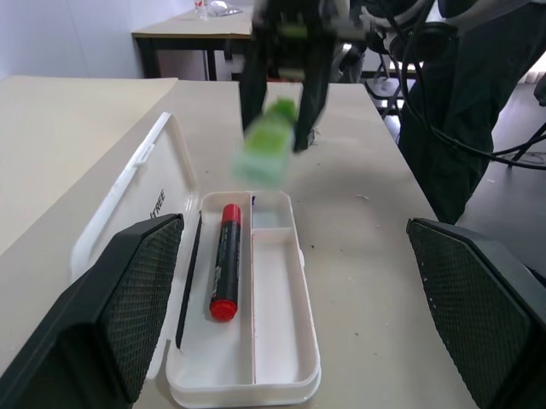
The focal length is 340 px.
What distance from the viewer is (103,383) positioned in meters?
0.06

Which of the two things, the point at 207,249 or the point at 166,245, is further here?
the point at 207,249

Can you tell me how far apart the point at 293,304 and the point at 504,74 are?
88.7cm

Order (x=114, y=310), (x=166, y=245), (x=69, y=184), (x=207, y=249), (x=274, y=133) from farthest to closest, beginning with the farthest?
(x=69, y=184), (x=207, y=249), (x=274, y=133), (x=166, y=245), (x=114, y=310)

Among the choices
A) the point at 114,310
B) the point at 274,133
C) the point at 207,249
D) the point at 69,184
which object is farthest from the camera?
the point at 69,184

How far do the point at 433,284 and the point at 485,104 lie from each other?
0.94 metres

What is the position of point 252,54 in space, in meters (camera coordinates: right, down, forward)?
(-0.012, -0.098, 0.215)

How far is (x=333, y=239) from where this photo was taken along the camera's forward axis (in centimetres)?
30.6

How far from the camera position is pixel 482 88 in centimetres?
82.8

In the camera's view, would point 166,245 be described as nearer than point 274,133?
Yes

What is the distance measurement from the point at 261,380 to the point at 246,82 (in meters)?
0.18

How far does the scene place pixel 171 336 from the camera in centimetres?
21.2

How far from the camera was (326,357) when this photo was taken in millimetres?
215

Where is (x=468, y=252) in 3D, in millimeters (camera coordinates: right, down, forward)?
(43, 10, 72)

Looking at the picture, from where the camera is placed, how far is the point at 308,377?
0.608 feet

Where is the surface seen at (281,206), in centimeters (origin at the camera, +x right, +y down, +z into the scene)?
(0.9, 0.0, 32.7)

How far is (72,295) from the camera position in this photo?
2.40 inches

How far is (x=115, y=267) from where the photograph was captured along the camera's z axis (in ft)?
0.22

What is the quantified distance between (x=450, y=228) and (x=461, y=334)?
0.03 metres

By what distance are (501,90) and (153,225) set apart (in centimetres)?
99.3

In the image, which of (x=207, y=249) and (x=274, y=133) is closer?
(x=274, y=133)

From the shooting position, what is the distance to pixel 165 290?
0.09 metres

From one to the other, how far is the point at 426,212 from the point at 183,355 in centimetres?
26.1
